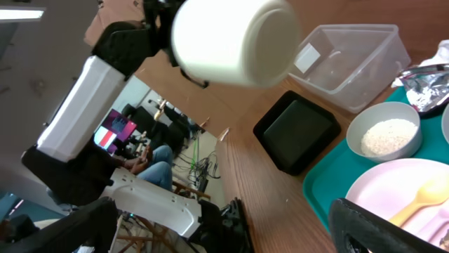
Prompt: Is the whitish-pink plate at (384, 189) at a distance of less than 1000 mm from the tips of the gripper fingers?
Response: yes

Prompt: How far forward along the tool axis does the yellow utensil sit relative to the gripper's fingertips? Roughly is fine.
Response: approximately 185 mm

Prompt: Does the yellow utensil lie left or right of the jaws?
Response: right

